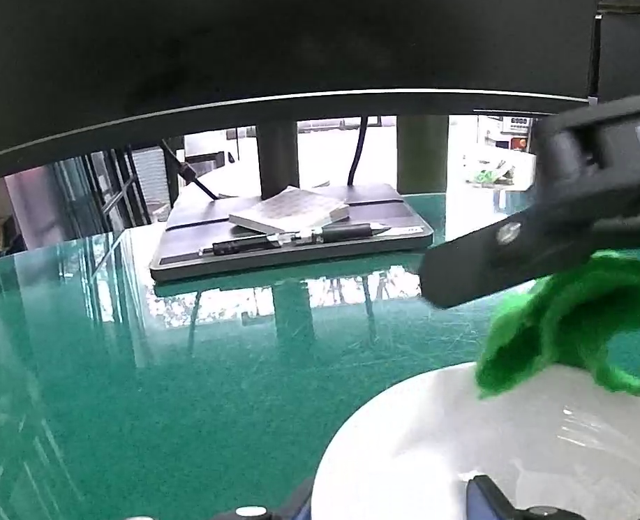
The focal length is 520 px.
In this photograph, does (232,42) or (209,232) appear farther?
(209,232)

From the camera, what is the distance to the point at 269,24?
36.6cm

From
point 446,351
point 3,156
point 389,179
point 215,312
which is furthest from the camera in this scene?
point 389,179

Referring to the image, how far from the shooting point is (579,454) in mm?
139

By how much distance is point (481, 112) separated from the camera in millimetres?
408

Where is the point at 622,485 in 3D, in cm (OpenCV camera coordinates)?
(9.1, 6.6, 12.7)

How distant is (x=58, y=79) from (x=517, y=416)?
0.393 metres

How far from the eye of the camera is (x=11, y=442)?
221mm

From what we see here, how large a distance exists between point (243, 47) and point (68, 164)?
73.53 inches

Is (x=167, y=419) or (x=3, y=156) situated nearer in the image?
(x=167, y=419)

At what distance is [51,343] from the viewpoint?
1.031 feet

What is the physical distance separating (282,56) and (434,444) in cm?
32.1

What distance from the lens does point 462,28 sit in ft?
1.247

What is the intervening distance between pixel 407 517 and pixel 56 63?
396 mm

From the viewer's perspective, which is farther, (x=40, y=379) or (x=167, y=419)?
(x=40, y=379)

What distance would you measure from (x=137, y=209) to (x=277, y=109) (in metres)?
2.304

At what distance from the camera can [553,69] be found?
0.398 metres

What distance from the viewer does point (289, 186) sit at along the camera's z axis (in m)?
0.498

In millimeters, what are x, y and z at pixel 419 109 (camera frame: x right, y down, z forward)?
(76, -124, 405)

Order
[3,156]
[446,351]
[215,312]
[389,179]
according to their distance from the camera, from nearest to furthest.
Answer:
1. [446,351]
2. [215,312]
3. [3,156]
4. [389,179]

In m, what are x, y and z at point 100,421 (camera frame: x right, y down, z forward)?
(-0.111, 0.073, 0.232)

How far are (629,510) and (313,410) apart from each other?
0.144m

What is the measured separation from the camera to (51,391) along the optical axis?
0.856 ft
